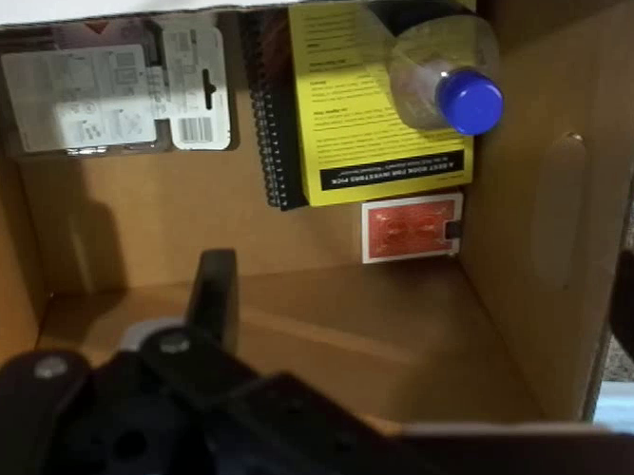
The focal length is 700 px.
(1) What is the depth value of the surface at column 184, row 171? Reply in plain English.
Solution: The picture puts the surface at column 184, row 171 at a depth of 58.0 cm.
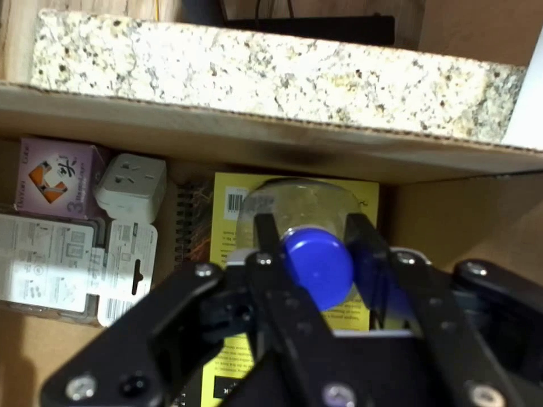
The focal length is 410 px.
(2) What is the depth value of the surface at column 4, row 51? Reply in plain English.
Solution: The picture puts the surface at column 4, row 51 at a depth of 121.9 cm.
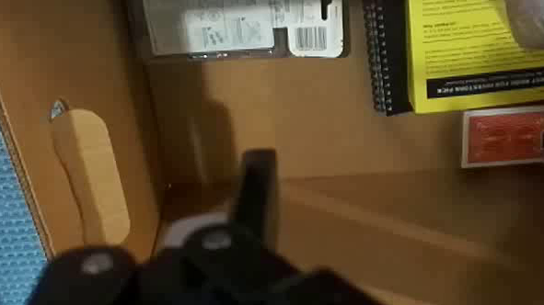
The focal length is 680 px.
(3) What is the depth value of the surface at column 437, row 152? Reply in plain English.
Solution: The picture puts the surface at column 437, row 152 at a depth of 63.7 cm.
